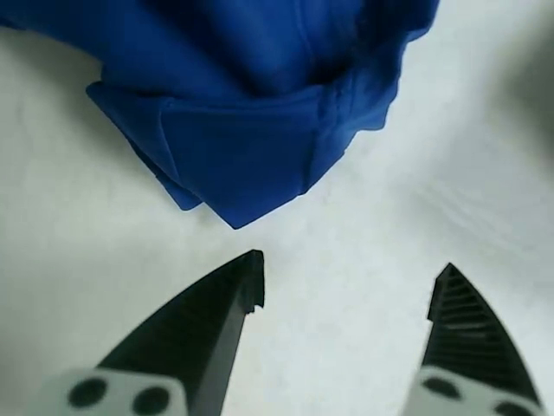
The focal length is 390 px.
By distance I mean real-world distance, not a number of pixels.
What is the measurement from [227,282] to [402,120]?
0.342ft

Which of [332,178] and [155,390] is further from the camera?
[332,178]

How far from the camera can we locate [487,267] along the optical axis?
7.13 inches

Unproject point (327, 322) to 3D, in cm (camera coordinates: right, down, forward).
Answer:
(1.9, 5.2, 17.8)

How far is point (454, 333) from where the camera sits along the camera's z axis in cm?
9.3

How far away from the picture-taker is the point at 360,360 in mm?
182

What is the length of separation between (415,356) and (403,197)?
0.076 metres

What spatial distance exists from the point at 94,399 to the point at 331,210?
119 millimetres

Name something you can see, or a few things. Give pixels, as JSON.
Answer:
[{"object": "blue shirt", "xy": [250, 129]}]

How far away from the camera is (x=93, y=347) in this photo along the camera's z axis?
0.170 metres

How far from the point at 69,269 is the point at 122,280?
0.071 feet

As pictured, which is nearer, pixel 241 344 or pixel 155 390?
pixel 155 390

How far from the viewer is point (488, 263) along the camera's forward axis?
181 millimetres

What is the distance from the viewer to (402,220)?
174 millimetres

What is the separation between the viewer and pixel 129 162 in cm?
16.0

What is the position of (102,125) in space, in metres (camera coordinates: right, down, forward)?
(-0.073, -0.033, 0.157)

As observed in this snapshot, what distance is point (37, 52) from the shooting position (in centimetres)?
15.1

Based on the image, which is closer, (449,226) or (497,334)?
(497,334)
